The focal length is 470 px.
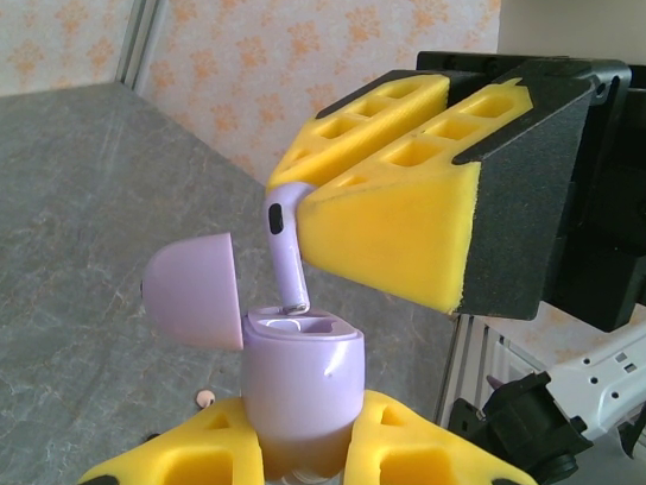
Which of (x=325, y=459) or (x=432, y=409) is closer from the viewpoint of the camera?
(x=325, y=459)

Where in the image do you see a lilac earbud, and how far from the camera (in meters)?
[287, 257], 0.100 meters

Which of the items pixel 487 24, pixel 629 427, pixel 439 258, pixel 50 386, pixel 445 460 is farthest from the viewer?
pixel 629 427

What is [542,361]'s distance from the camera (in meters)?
0.763

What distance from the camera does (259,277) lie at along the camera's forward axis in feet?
1.954

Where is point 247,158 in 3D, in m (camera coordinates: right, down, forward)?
(-0.135, -0.149, 0.830)

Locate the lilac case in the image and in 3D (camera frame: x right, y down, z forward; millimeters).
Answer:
(302,382), at (-3, 22, 72)

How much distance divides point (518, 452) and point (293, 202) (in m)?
0.426

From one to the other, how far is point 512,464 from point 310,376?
1.450ft

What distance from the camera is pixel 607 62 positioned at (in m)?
0.116

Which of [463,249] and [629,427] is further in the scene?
[629,427]

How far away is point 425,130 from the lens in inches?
4.37

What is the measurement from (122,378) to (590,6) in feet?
1.352

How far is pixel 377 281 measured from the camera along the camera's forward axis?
105 mm

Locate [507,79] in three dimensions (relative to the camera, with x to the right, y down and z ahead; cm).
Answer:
(4.6, -4.1, 12.0)

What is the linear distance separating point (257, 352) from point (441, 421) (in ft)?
1.805

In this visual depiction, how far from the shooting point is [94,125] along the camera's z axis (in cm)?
66.6

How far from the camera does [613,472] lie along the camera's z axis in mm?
653

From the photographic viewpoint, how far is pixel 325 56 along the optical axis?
2.349ft
